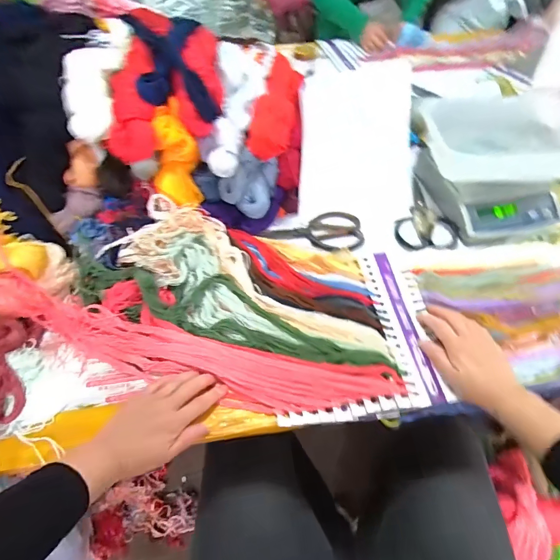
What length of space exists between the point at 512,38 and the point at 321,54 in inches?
26.35

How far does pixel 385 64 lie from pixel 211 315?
997 mm

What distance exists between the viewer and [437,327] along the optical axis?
52.4 cm

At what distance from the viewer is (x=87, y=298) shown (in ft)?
1.947

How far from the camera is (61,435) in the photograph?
1.612 feet

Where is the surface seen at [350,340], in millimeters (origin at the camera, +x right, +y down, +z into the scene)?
(97, 82, 514)

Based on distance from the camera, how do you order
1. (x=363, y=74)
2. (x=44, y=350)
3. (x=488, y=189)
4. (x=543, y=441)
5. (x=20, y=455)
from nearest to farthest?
1. (x=543, y=441)
2. (x=20, y=455)
3. (x=44, y=350)
4. (x=488, y=189)
5. (x=363, y=74)

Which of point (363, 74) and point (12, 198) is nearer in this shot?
point (12, 198)

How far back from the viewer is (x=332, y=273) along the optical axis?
58.0cm

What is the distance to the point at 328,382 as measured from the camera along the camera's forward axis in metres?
0.486

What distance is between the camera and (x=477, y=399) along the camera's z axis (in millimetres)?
462

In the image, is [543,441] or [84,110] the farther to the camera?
[84,110]

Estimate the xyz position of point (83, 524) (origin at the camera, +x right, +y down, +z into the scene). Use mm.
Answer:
(-485, 604, 932)

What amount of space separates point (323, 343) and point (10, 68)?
0.635 m

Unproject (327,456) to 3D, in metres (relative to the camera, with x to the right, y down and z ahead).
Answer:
(0.132, 0.486, 1.039)

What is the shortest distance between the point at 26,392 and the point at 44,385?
2.1cm

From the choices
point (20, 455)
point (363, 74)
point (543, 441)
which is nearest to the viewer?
point (543, 441)

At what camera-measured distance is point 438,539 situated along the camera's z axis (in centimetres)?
49.1

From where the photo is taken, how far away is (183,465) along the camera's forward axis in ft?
3.510

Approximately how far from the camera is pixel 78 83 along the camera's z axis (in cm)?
57.9

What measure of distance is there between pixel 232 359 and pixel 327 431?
2.153 ft

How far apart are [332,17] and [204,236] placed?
115.6 cm

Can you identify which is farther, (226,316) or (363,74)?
(363,74)
